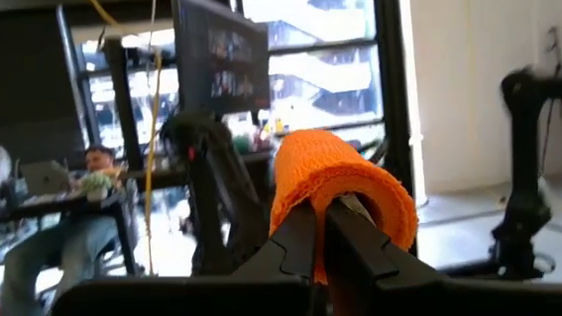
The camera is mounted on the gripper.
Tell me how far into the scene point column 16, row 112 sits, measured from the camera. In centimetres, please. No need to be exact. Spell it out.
three hundred centimetres

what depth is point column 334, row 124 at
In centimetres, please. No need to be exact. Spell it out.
three hundred sixty centimetres

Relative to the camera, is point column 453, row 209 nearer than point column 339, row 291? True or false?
false

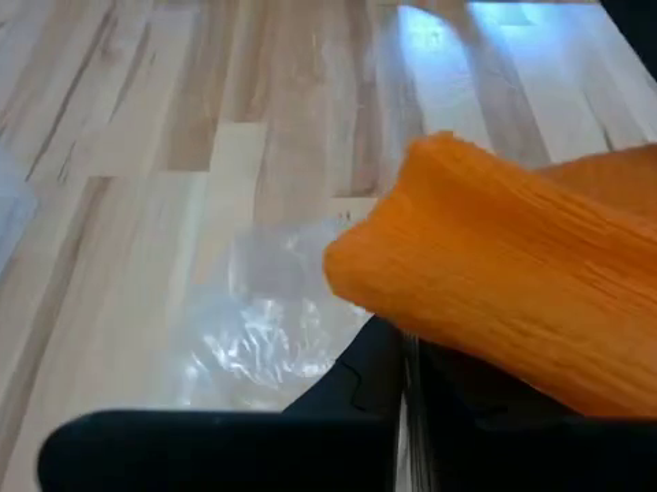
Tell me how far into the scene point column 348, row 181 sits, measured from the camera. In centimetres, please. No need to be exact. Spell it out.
thirty-three centimetres

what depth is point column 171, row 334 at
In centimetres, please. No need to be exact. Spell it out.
twenty-six centimetres

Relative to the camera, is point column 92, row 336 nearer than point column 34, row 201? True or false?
true

